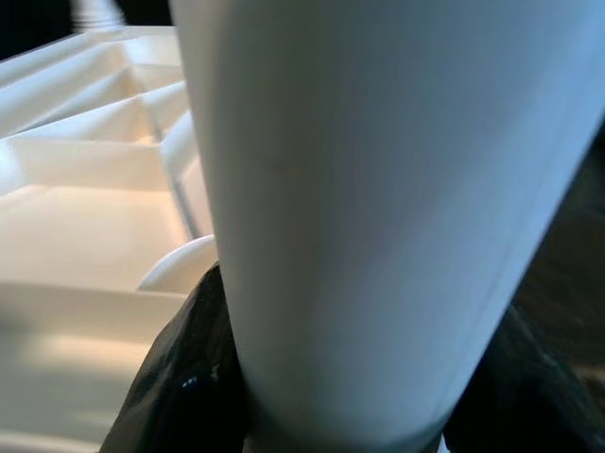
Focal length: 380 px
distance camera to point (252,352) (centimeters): 6
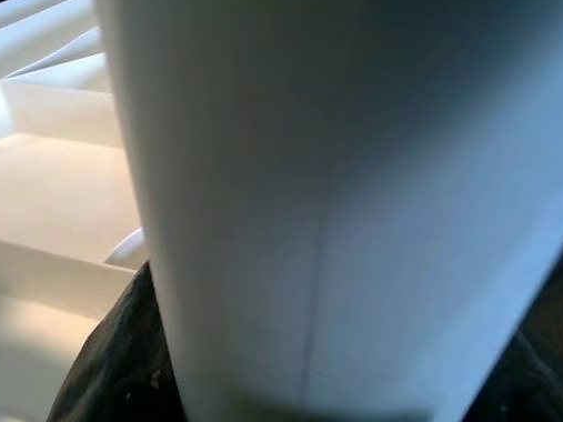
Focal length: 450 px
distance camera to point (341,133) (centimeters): 5
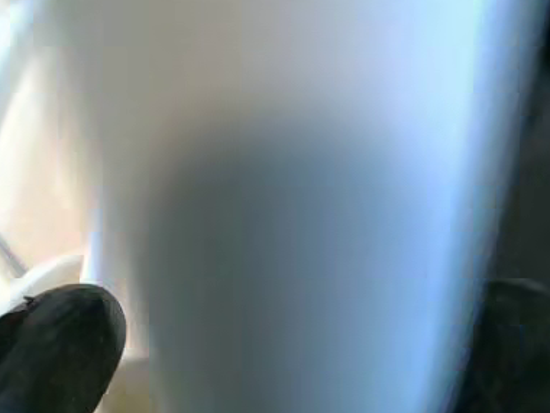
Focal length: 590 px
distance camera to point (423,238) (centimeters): 6
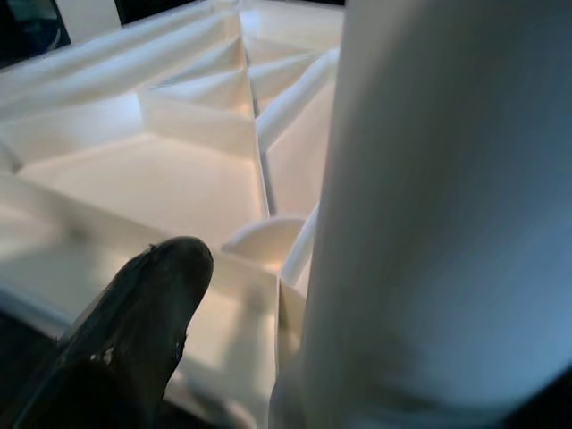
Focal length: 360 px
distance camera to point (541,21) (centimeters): 5
